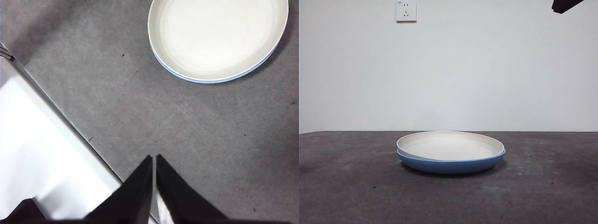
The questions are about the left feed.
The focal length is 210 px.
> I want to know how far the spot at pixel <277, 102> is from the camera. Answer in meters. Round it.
0.30 m.
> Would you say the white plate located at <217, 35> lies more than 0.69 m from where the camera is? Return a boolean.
False
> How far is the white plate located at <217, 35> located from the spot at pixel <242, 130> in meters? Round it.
0.15 m.
